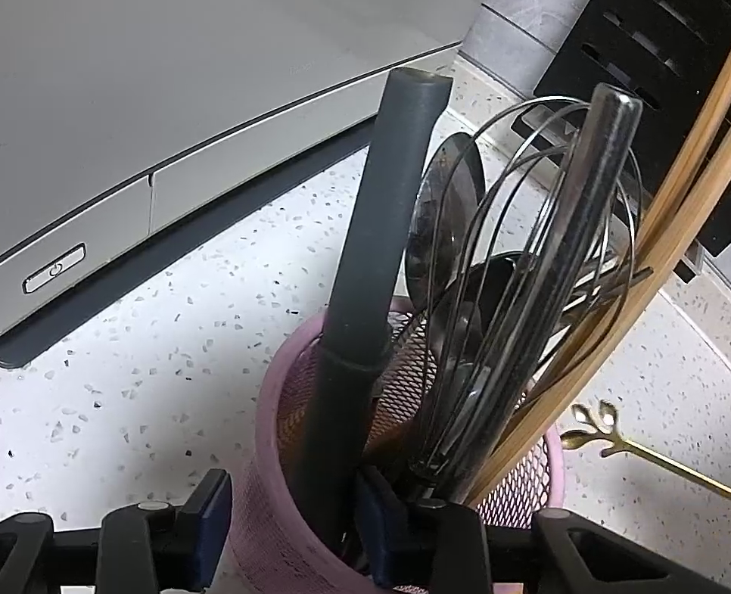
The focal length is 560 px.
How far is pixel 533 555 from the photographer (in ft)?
0.291

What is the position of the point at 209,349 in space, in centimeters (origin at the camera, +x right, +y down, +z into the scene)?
(-6.8, 2.3, 24.0)

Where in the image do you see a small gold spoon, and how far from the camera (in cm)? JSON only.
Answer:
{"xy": [673, 462], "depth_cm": 30.0}

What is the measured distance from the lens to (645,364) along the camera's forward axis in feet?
1.119

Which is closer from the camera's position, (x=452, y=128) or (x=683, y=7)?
(x=683, y=7)

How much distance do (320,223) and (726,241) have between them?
258mm

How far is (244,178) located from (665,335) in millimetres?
307

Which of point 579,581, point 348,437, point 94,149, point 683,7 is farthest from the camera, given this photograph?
point 683,7

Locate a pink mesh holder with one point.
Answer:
(295, 545)

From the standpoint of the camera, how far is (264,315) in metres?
0.259

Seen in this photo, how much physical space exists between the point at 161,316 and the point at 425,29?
22.8 cm

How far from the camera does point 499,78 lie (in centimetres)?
40.5

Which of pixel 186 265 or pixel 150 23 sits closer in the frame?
pixel 150 23

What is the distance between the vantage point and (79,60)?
135mm

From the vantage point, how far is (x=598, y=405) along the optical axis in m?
0.303

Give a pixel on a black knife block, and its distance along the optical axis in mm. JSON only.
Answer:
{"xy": [670, 4], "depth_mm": 256}

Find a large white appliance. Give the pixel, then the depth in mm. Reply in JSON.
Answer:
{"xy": [113, 31], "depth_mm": 138}

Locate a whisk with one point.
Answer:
(537,265)

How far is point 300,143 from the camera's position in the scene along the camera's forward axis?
0.295m

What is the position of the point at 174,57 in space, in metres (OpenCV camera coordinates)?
(-0.061, -0.081, 0.168)

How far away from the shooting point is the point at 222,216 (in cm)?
28.2

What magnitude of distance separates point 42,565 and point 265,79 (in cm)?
20.5
